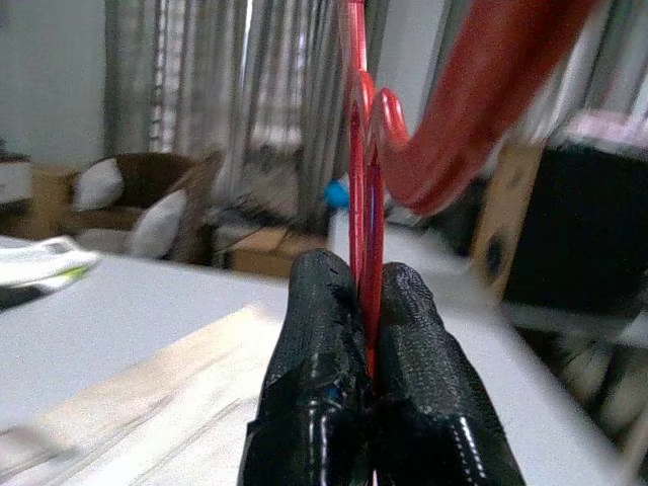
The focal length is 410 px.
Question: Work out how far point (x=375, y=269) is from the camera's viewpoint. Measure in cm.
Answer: 7.8

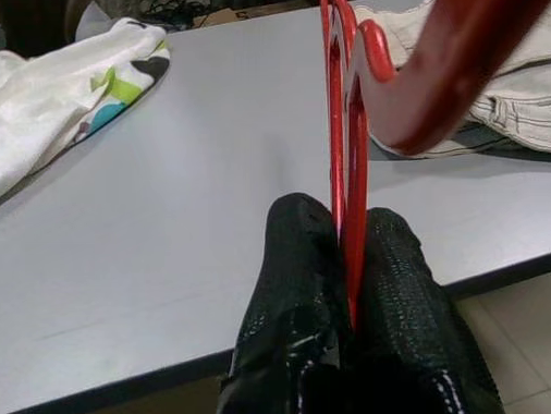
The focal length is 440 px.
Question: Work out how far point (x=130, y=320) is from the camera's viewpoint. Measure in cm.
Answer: 22.9

